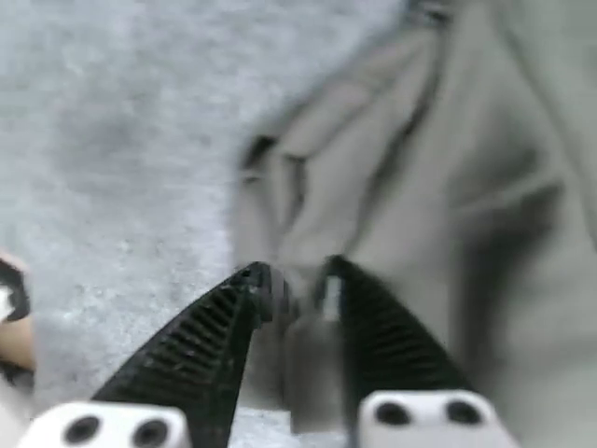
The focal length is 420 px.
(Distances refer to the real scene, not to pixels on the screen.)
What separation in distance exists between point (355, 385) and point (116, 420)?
1.78 inches

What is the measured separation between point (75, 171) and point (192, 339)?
0.177 ft

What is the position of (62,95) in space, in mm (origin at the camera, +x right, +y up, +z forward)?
(-54, 29, 100)

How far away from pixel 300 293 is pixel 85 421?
0.205 feet

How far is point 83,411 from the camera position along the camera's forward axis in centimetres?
7.6

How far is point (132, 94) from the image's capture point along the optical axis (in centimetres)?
9.9

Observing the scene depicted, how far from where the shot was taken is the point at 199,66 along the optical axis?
0.311ft

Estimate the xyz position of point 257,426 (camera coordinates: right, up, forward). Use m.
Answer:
(-0.013, -0.074, 0.153)

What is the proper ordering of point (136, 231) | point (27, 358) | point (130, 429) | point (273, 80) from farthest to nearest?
1. point (27, 358)
2. point (136, 231)
3. point (273, 80)
4. point (130, 429)

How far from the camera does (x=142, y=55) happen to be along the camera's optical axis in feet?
0.311

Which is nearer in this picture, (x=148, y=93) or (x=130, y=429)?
(x=130, y=429)

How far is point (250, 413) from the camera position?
0.150m

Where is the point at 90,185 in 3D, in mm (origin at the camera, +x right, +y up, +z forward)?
(-54, 9, 113)

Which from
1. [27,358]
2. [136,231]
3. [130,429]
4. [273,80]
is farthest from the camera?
[27,358]

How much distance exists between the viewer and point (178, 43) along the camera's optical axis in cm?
9.3

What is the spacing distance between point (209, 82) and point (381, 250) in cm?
6.2

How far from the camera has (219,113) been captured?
99 mm

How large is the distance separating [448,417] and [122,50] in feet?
0.328

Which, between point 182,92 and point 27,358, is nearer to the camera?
point 182,92

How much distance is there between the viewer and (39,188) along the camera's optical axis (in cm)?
11.6

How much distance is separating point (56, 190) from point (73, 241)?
0.057ft

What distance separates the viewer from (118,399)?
0.265 feet
